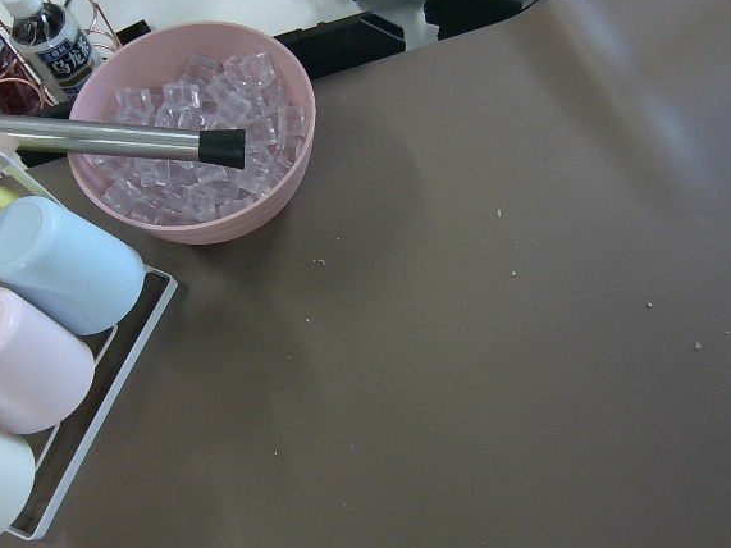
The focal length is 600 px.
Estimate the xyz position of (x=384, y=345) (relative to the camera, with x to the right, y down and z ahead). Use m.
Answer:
(0.016, 0.059, 0.496)

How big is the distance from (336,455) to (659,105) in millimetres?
444

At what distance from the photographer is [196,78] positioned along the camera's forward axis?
0.531 m

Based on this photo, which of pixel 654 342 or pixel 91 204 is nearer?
pixel 654 342

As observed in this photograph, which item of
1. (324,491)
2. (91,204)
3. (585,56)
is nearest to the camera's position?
(324,491)

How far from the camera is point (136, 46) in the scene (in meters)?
0.510

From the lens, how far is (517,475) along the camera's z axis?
17.75 inches

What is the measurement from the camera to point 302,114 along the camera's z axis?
49.4cm

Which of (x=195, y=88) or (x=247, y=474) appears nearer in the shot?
(x=247, y=474)

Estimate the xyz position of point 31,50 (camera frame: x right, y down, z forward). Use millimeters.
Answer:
(-302, -202, 540)

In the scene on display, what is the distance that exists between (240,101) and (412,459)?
0.329 m

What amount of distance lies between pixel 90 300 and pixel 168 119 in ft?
0.613

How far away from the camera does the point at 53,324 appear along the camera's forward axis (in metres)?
0.388

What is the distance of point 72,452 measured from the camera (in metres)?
0.473

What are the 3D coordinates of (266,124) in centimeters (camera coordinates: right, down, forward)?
(-8.4, -12.8, 51.2)

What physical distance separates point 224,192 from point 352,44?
0.214 metres

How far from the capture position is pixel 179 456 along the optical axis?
0.469m

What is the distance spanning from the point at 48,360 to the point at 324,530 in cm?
22.9

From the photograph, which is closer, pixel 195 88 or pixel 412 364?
pixel 412 364

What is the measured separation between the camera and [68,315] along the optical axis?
400 mm

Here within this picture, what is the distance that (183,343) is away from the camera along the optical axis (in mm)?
505

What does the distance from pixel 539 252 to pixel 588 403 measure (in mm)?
134

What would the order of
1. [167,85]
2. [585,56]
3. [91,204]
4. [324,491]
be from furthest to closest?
[585,56] → [91,204] → [167,85] → [324,491]
